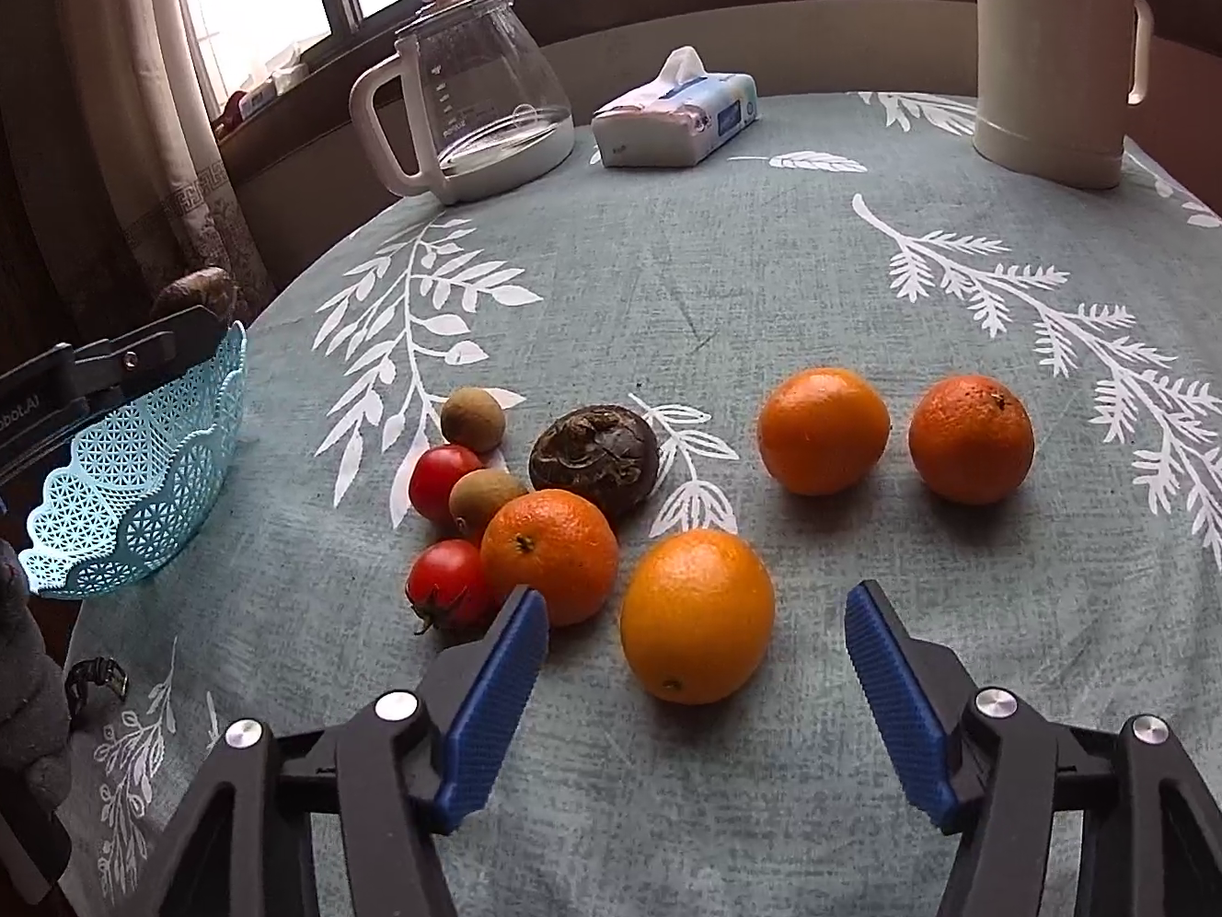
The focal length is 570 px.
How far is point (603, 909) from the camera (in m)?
0.099
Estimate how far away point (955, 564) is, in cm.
15.0
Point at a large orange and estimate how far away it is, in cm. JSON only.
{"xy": [698, 600], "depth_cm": 12.3}
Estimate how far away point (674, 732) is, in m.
0.130
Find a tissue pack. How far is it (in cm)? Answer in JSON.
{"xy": [683, 114], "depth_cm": 36.8}
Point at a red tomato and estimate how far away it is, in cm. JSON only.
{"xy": [443, 467], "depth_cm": 18.5}
